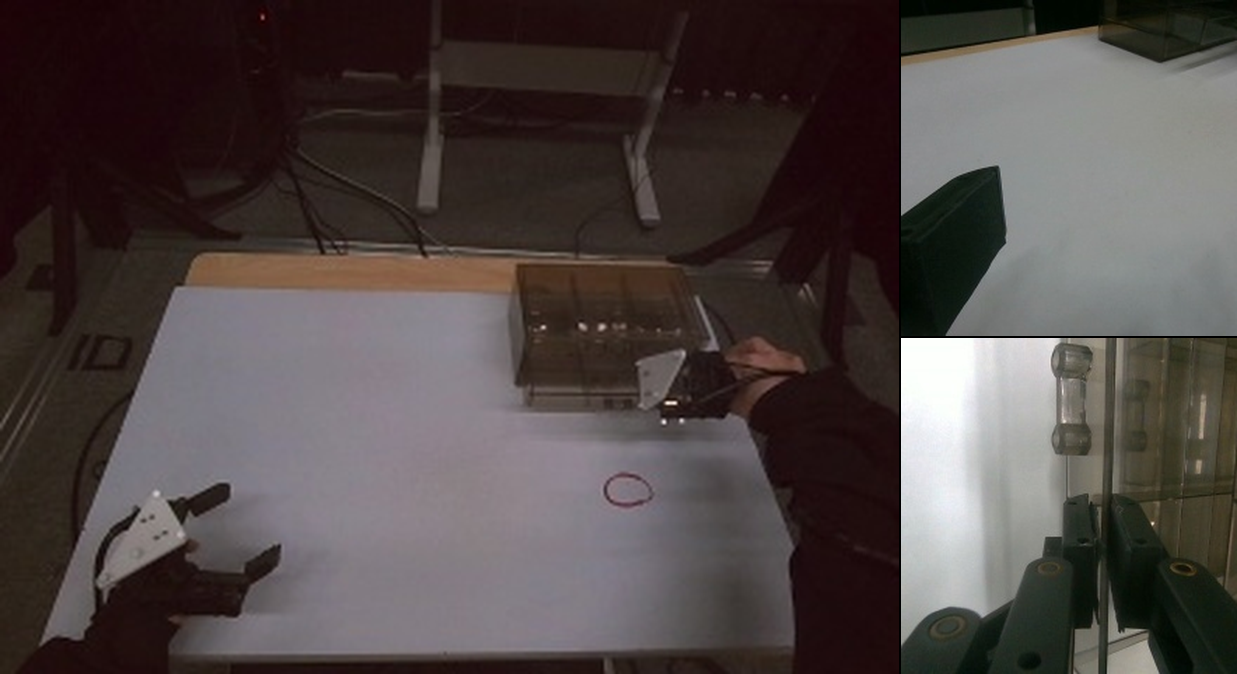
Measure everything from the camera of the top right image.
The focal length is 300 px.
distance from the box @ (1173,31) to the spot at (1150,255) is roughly 34.2cm
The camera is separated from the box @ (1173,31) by 39.5cm.
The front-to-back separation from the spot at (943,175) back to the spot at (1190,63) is 18.1cm.
